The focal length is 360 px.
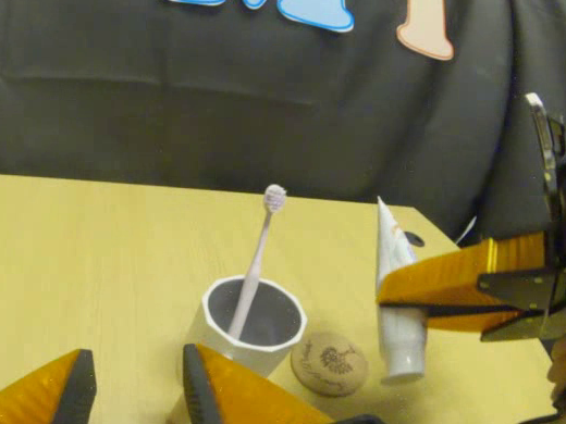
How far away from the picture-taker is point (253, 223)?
628mm

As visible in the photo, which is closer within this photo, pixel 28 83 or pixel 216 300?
pixel 216 300

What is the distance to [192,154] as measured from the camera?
81.0cm

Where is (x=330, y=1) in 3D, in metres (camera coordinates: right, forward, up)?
(0.195, 0.769, 0.599)

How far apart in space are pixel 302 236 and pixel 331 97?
1.563 ft

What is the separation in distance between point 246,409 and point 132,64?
77.8 centimetres

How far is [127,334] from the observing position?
318 millimetres

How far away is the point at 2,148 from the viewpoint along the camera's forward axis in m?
0.59

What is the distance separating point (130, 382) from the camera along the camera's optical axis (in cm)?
26.7

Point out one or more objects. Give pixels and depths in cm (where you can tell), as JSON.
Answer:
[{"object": "pale toothbrush", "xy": [256, 261]}, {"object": "coaster", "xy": [329, 363], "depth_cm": 37.8}, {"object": "tube", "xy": [396, 315], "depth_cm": 22.0}, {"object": "cup", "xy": [254, 328], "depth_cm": 31.5}]

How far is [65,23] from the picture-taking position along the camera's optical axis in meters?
0.54

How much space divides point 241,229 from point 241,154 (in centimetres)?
33.1

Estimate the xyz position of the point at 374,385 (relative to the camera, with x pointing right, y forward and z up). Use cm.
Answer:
(13.8, 37.1, -22.8)

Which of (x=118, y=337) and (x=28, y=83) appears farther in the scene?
(x=28, y=83)

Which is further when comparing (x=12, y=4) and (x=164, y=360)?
(x=12, y=4)

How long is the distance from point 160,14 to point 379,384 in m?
0.86

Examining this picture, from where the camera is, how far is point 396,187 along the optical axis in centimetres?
114.2

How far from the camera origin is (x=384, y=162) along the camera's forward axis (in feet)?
3.52
